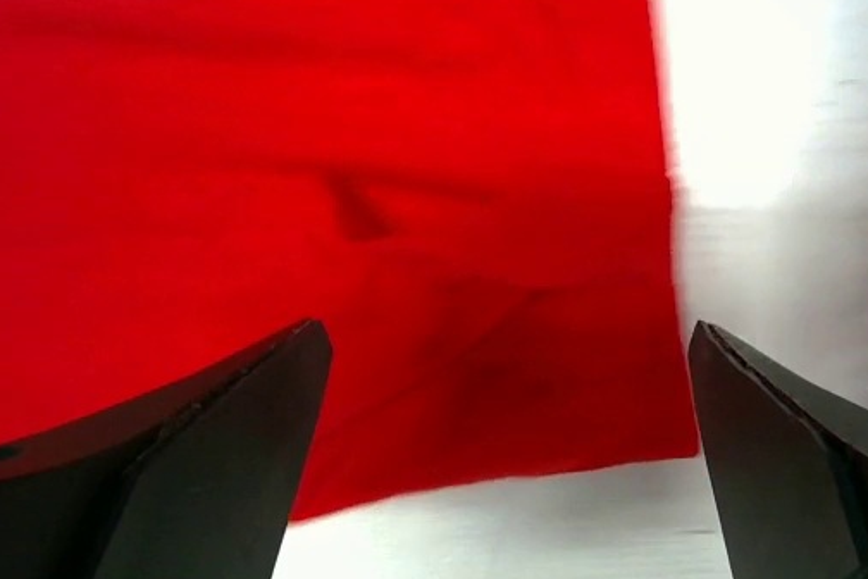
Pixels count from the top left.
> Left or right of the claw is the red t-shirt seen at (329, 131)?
left
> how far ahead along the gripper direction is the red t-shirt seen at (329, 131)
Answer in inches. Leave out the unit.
3.6
